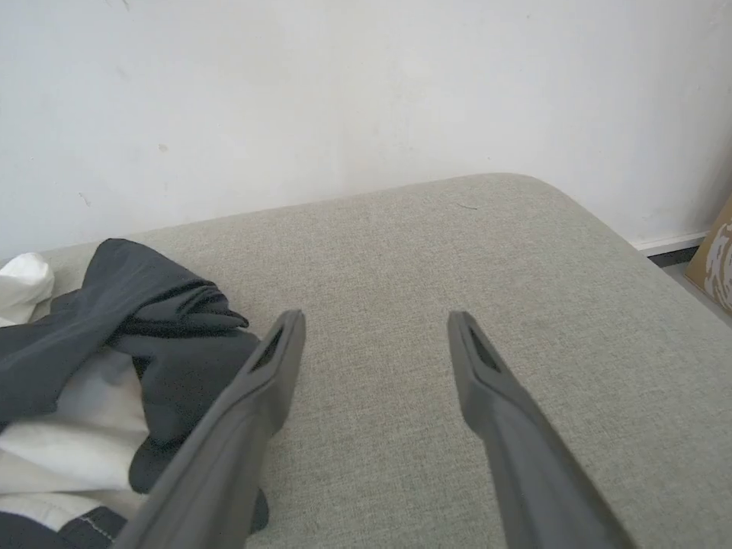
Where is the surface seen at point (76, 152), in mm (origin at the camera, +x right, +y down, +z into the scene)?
(-350, -147, 453)

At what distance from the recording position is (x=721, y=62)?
1.636 feet

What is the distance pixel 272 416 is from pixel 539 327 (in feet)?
0.69

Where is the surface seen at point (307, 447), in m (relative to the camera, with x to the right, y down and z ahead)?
(-0.030, 0.089, 0.194)

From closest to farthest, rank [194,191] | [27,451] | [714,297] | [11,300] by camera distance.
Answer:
[27,451], [11,300], [194,191], [714,297]

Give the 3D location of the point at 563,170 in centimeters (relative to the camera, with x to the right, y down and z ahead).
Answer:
(30.9, -16.3, 57.6)

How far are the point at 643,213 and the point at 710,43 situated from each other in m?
0.28

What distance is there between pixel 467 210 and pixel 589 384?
7.97 inches

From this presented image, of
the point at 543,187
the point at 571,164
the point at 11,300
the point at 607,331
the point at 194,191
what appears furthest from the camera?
the point at 571,164

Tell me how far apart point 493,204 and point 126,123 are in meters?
0.43

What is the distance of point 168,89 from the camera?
424 mm

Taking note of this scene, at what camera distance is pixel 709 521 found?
157 mm

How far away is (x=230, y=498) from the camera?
6.4cm

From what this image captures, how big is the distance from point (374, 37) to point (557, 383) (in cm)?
40.3

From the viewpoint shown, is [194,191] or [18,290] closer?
[18,290]

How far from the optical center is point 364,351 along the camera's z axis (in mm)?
236

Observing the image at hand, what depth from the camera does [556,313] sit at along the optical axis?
0.835ft

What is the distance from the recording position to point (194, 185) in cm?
50.3

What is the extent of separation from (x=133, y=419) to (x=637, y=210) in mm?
785

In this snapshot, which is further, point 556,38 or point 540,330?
point 556,38

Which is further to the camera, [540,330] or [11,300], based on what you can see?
[11,300]

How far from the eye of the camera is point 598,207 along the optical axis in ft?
2.08

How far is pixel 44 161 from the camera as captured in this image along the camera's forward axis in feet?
1.49
